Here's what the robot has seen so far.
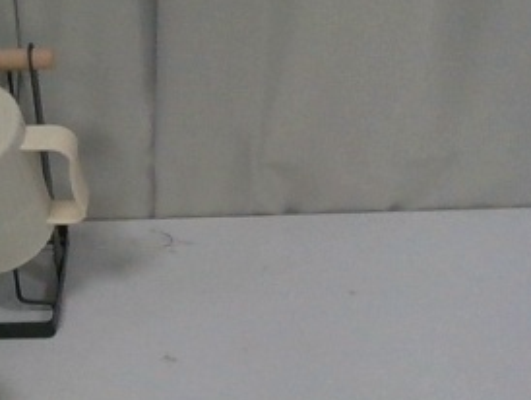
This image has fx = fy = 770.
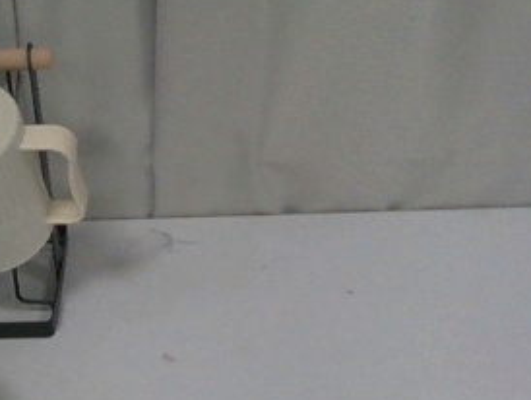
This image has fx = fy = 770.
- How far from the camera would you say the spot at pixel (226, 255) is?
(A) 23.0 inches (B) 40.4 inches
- A
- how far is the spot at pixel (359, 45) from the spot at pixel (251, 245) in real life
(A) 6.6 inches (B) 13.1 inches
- A
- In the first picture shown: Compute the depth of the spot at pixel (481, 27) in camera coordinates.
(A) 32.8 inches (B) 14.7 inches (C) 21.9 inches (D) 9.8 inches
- C
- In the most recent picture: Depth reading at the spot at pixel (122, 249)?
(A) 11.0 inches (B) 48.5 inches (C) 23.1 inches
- C
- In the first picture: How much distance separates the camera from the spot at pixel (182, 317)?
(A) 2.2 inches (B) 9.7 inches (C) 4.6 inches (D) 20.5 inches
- D
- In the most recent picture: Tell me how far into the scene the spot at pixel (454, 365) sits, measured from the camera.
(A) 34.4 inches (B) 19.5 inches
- B
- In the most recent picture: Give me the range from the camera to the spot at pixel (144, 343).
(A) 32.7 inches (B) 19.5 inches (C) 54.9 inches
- B
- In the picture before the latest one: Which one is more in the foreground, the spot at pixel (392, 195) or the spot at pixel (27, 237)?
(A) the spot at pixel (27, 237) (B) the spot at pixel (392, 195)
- A
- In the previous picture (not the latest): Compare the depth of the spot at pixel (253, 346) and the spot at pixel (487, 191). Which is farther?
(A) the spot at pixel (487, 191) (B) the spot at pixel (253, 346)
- A
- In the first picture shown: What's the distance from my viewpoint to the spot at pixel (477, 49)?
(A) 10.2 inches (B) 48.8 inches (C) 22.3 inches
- C
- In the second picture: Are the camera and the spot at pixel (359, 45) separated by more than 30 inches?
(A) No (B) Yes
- A
